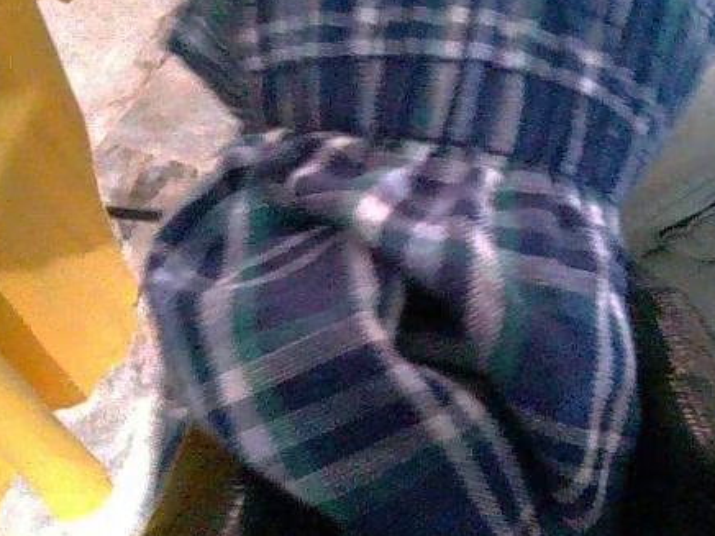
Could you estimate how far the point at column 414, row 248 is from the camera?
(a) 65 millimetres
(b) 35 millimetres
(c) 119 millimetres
(a) 65 millimetres
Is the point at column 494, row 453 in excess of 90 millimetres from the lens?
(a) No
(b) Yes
(a) No
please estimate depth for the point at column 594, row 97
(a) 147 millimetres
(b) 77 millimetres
(b) 77 millimetres
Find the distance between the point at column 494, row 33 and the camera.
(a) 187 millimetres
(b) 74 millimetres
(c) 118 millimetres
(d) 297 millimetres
(b) 74 millimetres
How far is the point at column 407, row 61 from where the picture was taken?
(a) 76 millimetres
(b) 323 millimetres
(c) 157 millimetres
(a) 76 millimetres
